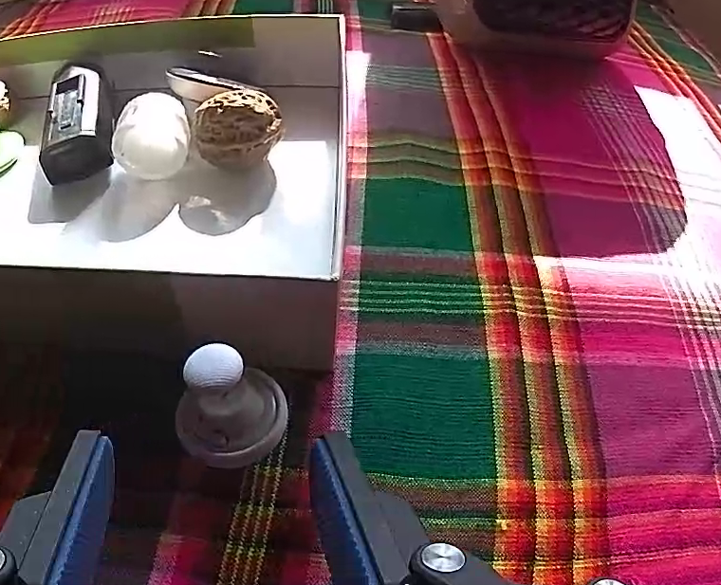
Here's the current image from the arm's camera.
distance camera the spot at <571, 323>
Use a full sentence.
The distance from the camera to the spot at <571, 323> is 0.170 meters.
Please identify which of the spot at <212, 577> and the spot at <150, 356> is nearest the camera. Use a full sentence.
Between the spot at <212, 577> and the spot at <150, 356>, the one that comes first in depth is the spot at <212, 577>.
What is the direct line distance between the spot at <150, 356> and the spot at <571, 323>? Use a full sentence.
Measured point to point, the spot at <150, 356> and the spot at <571, 323> are 0.123 meters apart.
